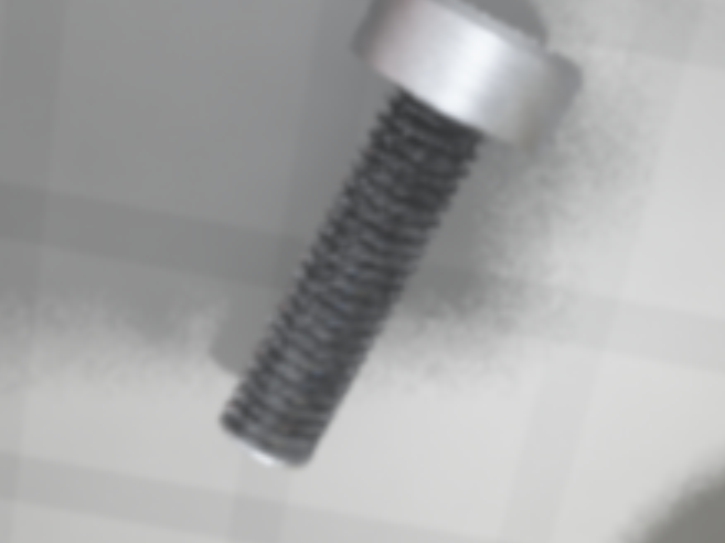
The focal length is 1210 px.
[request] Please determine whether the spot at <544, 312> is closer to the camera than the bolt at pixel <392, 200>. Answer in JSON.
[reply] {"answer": false}
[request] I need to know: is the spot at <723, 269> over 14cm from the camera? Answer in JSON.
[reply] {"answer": true}
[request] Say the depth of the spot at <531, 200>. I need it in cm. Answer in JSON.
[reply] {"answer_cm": 18.9}
